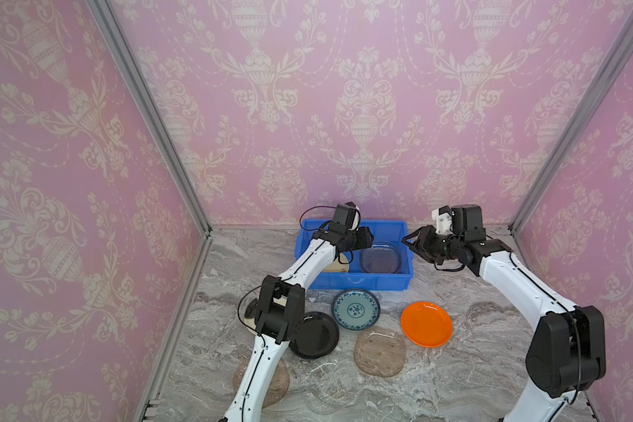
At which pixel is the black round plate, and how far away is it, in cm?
(305, 339), 93.7 cm
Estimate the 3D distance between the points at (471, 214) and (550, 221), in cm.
56.0
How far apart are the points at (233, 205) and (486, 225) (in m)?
0.976
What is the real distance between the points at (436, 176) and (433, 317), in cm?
47.3
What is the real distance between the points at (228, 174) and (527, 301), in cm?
96.2
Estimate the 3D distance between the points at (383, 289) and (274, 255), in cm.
40.2
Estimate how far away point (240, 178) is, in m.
1.107
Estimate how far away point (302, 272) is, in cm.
71.5
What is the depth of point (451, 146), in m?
1.008
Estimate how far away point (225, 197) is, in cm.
117.3
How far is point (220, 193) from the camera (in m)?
1.159
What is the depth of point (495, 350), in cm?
92.5
